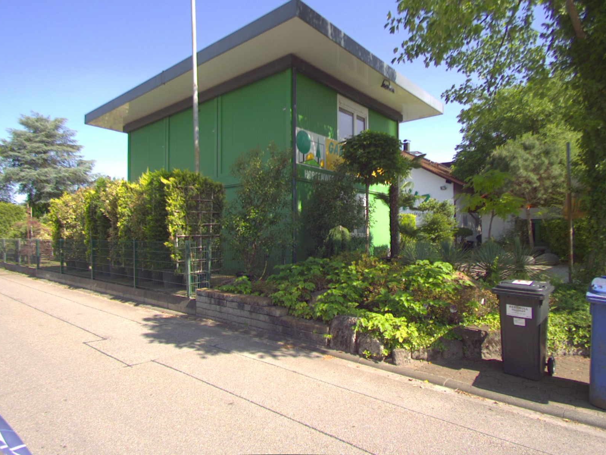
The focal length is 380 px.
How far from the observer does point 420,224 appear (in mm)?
13411

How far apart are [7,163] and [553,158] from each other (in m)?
63.3

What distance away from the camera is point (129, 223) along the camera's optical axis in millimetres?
9226

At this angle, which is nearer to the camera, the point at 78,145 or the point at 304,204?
the point at 304,204

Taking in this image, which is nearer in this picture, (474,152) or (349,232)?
(349,232)

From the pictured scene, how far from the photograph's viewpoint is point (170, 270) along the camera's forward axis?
26.5 feet

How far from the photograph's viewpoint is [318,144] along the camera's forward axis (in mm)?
10440

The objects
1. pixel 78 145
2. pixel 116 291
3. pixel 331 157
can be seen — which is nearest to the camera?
pixel 116 291

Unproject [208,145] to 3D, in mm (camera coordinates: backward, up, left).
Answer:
(-11766, 2494, 2971)

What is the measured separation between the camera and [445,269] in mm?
5835

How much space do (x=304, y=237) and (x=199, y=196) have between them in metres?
3.14

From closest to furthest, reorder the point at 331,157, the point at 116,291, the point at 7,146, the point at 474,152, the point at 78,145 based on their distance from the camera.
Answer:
the point at 116,291, the point at 331,157, the point at 474,152, the point at 7,146, the point at 78,145

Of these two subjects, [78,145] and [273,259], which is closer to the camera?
[273,259]

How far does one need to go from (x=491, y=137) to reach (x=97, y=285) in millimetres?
25452

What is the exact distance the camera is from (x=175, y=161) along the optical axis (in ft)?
42.7

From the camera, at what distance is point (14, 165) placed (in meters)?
51.9

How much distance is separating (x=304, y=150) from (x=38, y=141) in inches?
2093

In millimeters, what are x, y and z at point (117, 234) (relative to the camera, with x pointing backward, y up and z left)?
(-9617, -182, 4803)

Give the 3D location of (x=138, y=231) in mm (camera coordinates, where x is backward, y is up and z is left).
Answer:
(-8693, -93, 3858)

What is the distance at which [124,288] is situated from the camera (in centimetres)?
883

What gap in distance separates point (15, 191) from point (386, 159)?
6401 cm

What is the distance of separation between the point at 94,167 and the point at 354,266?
59.2 m

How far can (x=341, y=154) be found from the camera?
32.9ft
